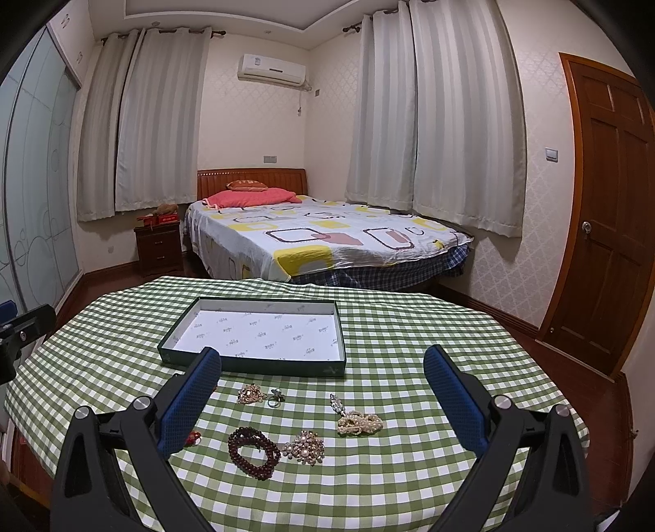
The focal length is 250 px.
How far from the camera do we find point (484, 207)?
132.3cm

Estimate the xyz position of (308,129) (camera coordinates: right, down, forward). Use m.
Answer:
(-0.139, -1.874, 2.725)

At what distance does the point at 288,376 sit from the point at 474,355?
358 mm

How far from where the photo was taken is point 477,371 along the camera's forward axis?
36.7cm

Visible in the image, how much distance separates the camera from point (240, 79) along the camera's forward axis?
6.702 feet

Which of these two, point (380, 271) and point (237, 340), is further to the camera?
point (380, 271)

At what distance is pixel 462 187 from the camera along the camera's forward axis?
53.80 inches

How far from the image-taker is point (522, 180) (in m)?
1.062

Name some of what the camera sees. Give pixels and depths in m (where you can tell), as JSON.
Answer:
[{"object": "ring", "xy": [275, 400]}, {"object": "wooden door", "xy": [606, 229]}, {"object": "pearl brooch", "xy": [304, 446], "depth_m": 0.254}, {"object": "dark red bead bracelet", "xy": [252, 450]}]

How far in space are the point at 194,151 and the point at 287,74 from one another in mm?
1463

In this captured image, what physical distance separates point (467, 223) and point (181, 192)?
2489mm

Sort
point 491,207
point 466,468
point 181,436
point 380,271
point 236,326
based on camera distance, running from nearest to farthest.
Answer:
point 181,436 < point 466,468 < point 236,326 < point 380,271 < point 491,207

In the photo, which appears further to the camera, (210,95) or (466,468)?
(210,95)

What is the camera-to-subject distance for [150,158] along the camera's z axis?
1.781m

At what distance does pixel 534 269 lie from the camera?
3.737 ft

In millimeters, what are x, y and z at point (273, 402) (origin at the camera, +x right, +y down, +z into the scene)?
(-66, 173, 322)

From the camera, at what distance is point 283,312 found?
55.2 centimetres

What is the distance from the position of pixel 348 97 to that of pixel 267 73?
1.010 meters
